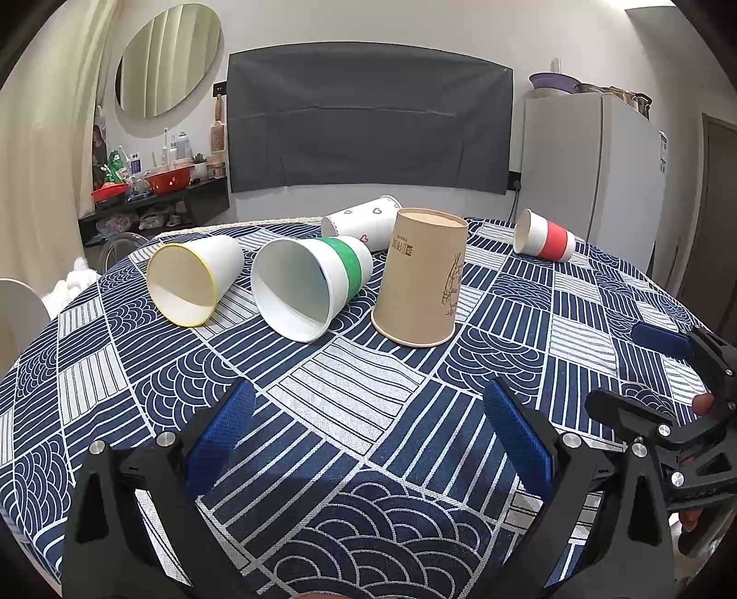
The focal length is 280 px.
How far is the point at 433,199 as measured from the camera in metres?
1.064

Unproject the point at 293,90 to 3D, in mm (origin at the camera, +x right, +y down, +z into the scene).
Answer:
(-275, -775, 807)

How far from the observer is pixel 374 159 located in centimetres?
96.4

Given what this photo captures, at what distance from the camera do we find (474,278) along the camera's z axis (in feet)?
1.013

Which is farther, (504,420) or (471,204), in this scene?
(471,204)

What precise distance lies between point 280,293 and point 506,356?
182mm

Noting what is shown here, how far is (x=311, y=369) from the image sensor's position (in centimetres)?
17.7

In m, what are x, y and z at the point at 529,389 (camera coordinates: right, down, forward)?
(0.107, 0.059, 0.161)

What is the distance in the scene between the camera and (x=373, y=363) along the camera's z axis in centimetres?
18.4

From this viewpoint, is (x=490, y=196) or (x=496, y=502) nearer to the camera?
(x=496, y=502)

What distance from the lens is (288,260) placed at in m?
0.201

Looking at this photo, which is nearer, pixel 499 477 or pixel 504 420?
pixel 504 420

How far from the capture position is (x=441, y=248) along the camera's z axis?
171mm

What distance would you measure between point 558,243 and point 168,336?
19.46 inches

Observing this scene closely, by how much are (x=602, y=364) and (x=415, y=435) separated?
0.588 ft

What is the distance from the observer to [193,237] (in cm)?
43.5

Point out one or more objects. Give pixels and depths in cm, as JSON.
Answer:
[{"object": "tablecloth", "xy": [415, 406], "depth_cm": 15.2}]

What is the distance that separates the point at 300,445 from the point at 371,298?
150 mm
